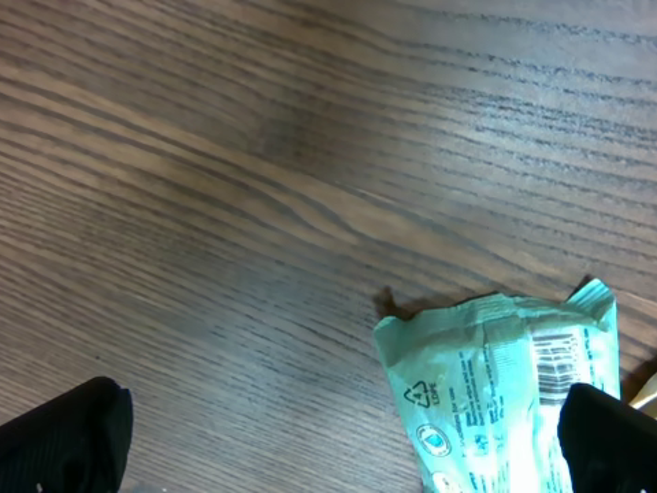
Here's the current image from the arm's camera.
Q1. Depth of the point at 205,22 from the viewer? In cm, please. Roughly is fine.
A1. Roughly 15 centimeters from the viewpoint.

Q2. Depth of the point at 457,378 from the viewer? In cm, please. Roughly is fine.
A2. Roughly 15 centimeters from the viewpoint.

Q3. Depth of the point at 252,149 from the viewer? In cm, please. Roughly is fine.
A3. Roughly 16 centimeters from the viewpoint.

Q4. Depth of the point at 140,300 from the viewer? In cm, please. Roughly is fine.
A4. Roughly 18 centimeters from the viewpoint.

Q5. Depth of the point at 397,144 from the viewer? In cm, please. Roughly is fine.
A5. Roughly 15 centimeters from the viewpoint.

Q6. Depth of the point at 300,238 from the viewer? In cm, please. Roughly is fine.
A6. Roughly 16 centimeters from the viewpoint.

